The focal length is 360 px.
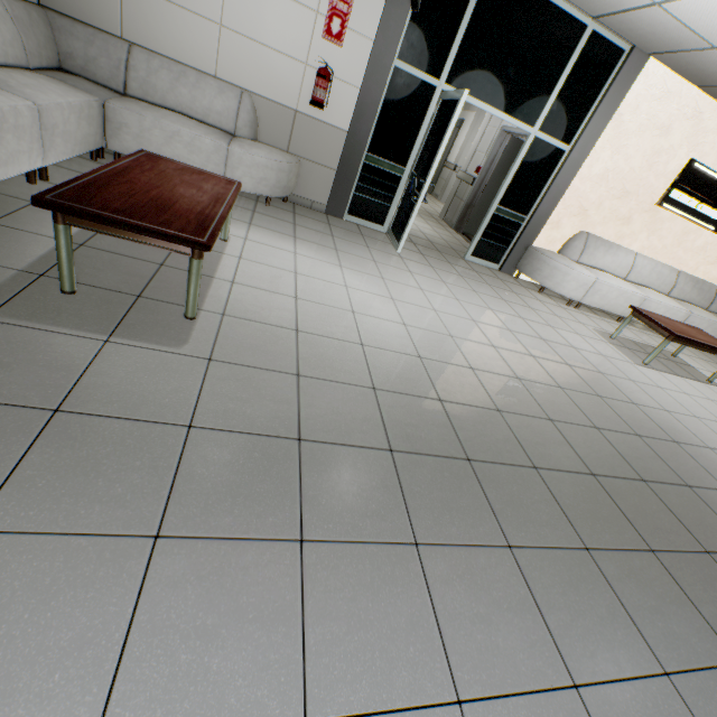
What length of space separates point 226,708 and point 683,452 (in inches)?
154

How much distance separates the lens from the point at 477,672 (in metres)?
1.22

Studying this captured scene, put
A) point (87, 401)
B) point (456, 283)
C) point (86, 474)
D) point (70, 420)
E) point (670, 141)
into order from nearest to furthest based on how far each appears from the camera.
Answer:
point (86, 474), point (70, 420), point (87, 401), point (456, 283), point (670, 141)

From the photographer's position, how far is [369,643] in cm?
118

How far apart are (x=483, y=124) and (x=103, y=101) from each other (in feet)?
24.2

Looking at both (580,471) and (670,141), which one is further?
(670,141)

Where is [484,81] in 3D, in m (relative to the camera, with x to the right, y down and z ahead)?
(1.69, -3.73, 4.82)

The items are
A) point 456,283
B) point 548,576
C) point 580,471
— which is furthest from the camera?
point 456,283

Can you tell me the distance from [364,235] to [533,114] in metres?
2.97

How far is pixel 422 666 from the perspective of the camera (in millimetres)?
1185

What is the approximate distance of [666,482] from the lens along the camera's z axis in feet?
8.70

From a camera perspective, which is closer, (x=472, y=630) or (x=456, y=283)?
(x=472, y=630)

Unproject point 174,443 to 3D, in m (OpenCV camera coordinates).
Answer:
(-0.78, 0.36, 1.52)

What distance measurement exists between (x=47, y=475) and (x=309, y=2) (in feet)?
17.5

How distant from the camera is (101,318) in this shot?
1.96m

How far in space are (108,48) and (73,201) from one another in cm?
361

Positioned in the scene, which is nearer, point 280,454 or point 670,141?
point 280,454

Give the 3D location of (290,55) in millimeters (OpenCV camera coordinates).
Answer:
(-822, -3675, 4348)

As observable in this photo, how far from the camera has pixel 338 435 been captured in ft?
6.18

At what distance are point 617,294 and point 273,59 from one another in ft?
20.4

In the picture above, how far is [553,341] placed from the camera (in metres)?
4.38

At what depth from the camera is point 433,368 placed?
281cm

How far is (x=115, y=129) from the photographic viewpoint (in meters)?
3.79
